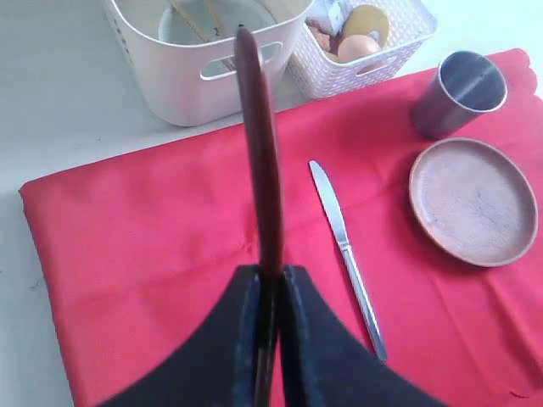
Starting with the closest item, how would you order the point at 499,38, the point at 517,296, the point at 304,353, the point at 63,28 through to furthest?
the point at 304,353
the point at 517,296
the point at 63,28
the point at 499,38

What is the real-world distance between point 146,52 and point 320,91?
202 mm

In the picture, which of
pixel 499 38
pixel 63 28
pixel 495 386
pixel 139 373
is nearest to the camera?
pixel 139 373

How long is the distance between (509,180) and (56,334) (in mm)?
493

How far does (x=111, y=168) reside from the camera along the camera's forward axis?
40.2 cm

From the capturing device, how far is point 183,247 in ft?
1.31

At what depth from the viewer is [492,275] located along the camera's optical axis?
44.3cm

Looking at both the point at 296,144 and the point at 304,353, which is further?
the point at 296,144

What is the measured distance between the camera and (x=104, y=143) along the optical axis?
43.9cm

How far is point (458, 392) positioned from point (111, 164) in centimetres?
39.1

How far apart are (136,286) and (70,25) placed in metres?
0.32

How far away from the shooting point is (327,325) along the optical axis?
85mm

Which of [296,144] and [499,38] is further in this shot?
[499,38]

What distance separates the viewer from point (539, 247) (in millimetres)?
464

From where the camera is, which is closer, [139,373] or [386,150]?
[139,373]

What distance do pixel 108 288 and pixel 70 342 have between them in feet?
0.16

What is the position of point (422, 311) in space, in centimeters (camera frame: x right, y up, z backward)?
(15.2, -12.6, -41.6)

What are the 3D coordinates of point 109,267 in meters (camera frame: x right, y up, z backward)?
(-0.143, -0.075, -0.377)

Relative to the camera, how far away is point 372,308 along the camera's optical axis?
40.8 centimetres

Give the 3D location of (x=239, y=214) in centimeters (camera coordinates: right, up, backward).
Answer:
(-3.1, -3.1, -42.4)

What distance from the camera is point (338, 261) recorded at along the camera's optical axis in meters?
0.42

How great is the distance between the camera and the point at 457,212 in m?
0.46

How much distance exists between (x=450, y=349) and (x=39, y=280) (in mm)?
388
